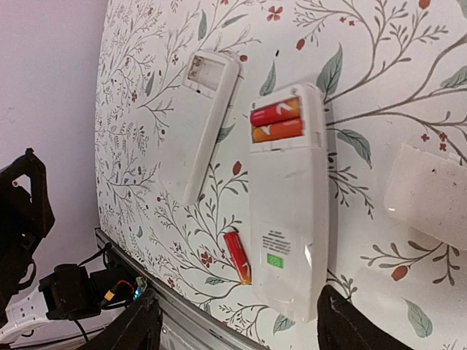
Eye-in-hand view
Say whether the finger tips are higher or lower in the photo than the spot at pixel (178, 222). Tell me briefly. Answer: The finger tips are lower in the photo.
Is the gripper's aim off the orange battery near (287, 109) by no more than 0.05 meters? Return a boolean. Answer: False
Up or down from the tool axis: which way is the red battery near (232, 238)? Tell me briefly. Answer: Move the gripper down.
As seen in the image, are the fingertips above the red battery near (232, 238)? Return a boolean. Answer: False.
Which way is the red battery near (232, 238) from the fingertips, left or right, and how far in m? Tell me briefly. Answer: My estimate is 0.003 meters left.
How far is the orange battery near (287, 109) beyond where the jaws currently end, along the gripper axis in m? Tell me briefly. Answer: 0.071 meters from the fingertips.
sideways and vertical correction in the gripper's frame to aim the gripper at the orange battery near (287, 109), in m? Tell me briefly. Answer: Shift 0.028 meters right and 0.063 meters up.
